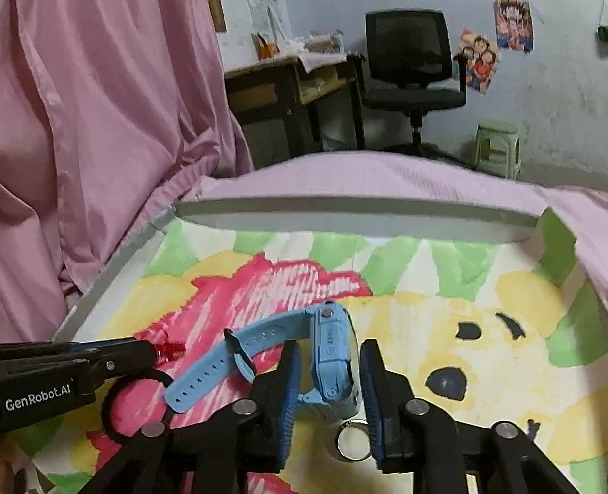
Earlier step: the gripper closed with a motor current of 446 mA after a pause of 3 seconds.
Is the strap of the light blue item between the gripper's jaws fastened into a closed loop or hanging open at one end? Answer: The strap is open, with one end sticking out to the left.
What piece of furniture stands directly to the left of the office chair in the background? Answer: A desk stands to the left of the office chair.
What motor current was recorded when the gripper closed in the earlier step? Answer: The recorded motor current was 446 mA.
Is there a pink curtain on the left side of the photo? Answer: Yes, a pink curtain hangs on the left side.
Of the watch at <323, 358> and the point at <422, 272>, which lies nearer to the camera? Answer: The watch at <323, 358>.
Checking: how far is the point at <397, 426> from the watch at <323, 358>? Answer: Roughly 5.3 centimeters.
